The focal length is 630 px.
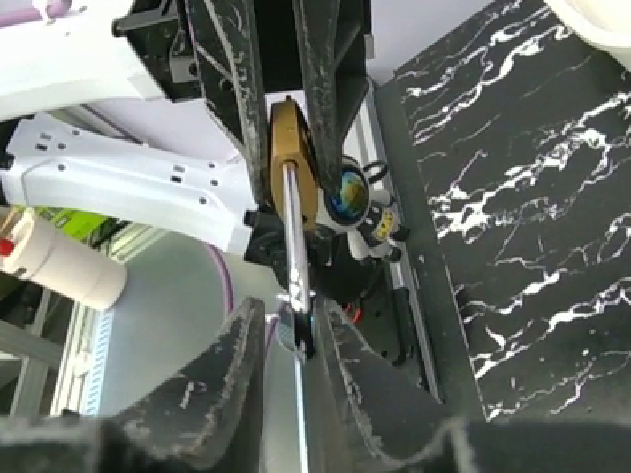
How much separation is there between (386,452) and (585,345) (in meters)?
0.411

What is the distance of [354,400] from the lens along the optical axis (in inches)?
3.45

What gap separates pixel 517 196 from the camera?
529 millimetres

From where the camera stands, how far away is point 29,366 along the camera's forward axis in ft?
7.675

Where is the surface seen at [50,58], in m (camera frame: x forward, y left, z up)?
(0.366, 0.158, 0.106)

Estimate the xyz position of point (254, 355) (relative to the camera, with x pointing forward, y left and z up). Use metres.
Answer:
(0.108, 0.010, -0.020)

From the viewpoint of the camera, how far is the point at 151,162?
489 millimetres

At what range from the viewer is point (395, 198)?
62.9 cm

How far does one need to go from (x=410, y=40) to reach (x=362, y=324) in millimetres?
370

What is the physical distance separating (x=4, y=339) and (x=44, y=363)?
181 millimetres

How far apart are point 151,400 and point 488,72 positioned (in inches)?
23.53

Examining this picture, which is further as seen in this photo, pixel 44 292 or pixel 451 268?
pixel 44 292

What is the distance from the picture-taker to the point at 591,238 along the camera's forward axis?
46.7 cm

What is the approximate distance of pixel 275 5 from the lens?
0.219m

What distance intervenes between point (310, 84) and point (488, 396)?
34.8 centimetres

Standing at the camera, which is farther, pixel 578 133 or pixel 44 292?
pixel 44 292

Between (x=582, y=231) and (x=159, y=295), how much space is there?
550 millimetres

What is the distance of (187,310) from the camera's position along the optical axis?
30.65 inches

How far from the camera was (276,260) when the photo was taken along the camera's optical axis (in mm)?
503

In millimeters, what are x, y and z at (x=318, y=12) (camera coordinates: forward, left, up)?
(184, -1, 66)

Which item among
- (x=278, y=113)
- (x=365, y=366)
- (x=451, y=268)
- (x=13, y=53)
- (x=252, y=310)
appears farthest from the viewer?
(x=451, y=268)

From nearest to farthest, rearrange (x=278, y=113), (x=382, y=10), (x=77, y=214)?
(x=278, y=113), (x=382, y=10), (x=77, y=214)

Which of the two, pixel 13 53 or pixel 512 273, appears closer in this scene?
pixel 13 53
